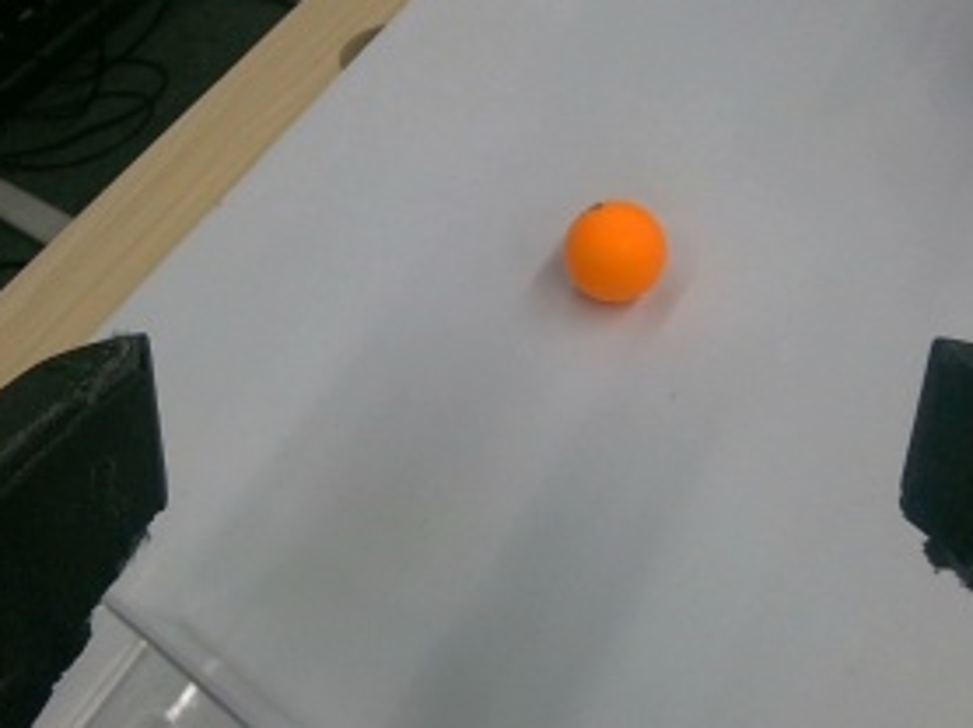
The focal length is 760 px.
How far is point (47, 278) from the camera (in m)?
0.418
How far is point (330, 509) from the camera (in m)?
0.291
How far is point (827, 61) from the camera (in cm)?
37.0
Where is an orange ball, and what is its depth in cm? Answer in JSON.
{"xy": [610, 243], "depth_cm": 29.0}
